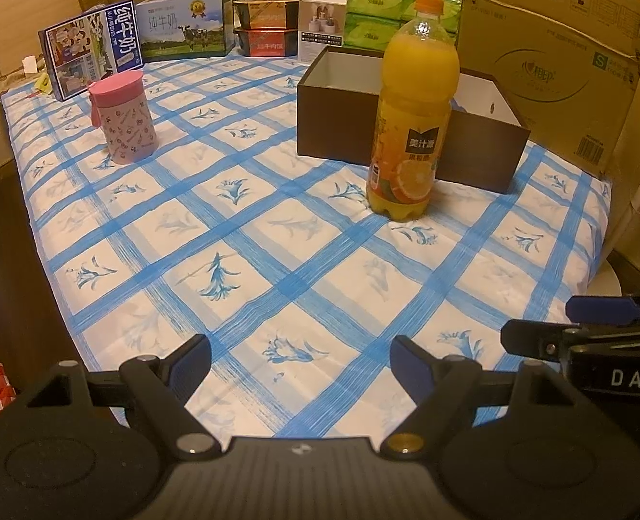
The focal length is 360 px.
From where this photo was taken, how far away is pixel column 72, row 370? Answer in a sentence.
It's about 3.0 inches away.
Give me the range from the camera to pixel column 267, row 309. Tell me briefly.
13.8 inches.
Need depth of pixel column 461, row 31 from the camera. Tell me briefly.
24.2 inches.
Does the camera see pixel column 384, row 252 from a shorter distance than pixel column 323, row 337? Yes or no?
No
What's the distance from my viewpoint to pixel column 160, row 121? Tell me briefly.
Maybe 23.9 inches.
